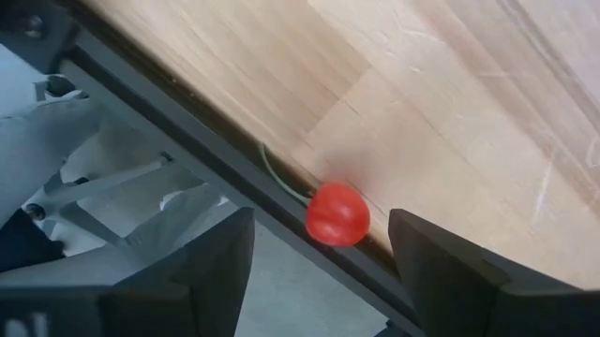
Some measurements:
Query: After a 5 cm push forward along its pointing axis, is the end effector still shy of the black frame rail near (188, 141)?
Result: no
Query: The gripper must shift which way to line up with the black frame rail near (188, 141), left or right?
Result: left
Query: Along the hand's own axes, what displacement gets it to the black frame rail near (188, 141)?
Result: left: 5.6 cm, up: 2.1 cm and forward: 2.5 cm
